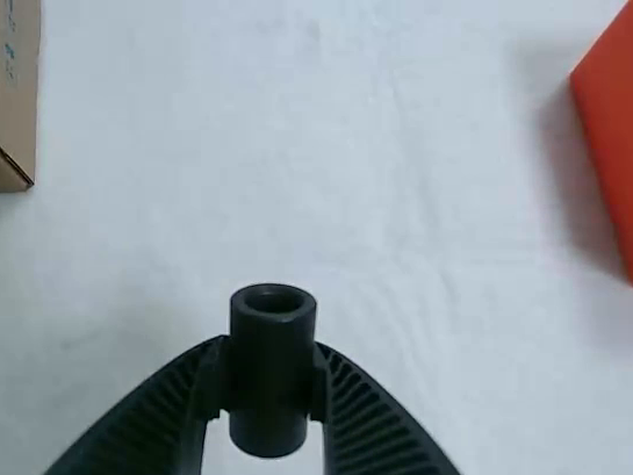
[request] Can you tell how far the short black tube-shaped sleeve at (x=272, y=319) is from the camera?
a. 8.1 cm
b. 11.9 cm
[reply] b.
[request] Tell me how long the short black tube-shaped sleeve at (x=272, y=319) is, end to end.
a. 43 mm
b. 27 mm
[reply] a.
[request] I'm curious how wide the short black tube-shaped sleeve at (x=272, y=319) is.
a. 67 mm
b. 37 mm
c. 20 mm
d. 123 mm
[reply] c.
